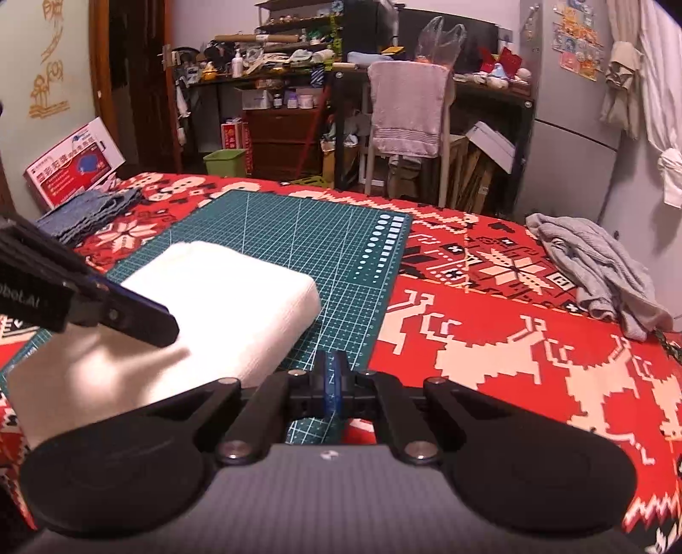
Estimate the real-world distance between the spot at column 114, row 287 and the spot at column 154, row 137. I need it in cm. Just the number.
277.4
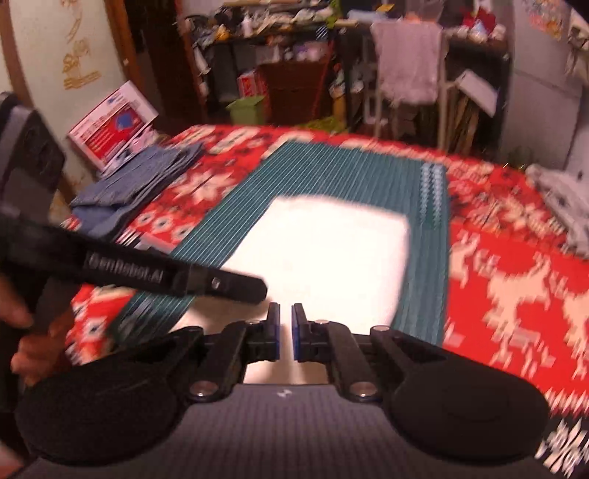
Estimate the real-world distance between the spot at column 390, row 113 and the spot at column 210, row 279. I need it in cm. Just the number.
176.3
